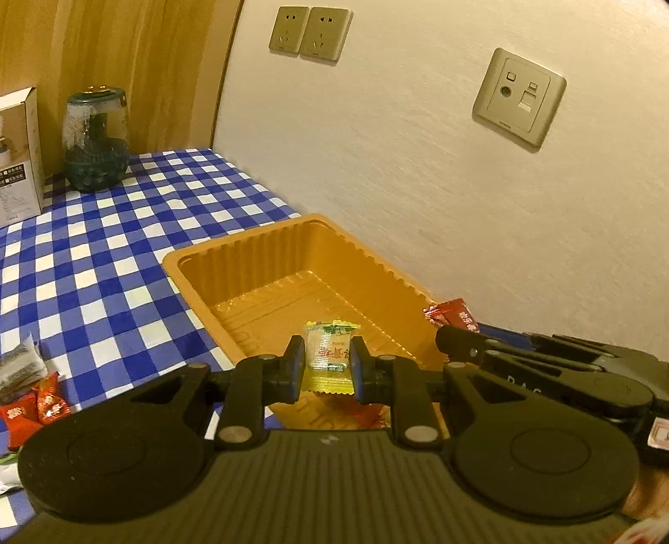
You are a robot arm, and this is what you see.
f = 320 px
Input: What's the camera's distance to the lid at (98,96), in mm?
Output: Its depth is about 321 mm.
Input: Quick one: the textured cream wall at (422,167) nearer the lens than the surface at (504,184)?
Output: no
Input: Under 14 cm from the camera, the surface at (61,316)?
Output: no
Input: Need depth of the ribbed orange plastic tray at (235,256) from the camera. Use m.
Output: Its depth is about 0.313 m.
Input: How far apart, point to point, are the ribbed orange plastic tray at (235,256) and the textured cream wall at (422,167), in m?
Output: 0.237 m
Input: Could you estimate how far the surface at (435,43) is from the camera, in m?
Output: About 0.287 m from the camera.
